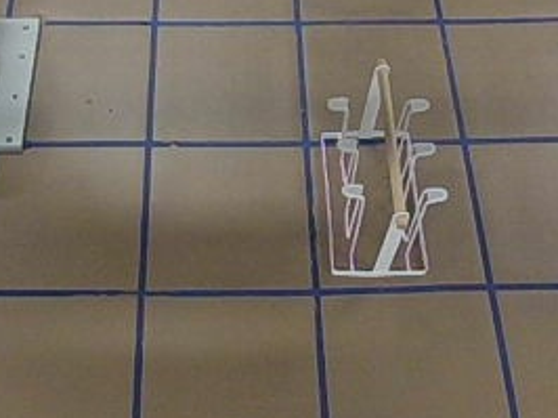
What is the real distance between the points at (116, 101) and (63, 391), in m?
0.46
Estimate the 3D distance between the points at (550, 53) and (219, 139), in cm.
56.5
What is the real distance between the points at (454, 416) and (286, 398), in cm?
21.3
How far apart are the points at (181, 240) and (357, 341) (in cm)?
28.2
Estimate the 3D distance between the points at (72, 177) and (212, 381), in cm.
37.2
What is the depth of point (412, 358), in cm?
101.2
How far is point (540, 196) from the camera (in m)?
1.13
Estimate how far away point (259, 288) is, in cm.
106.3
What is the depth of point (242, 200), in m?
1.13
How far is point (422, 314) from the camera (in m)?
1.04
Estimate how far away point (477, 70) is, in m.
1.24
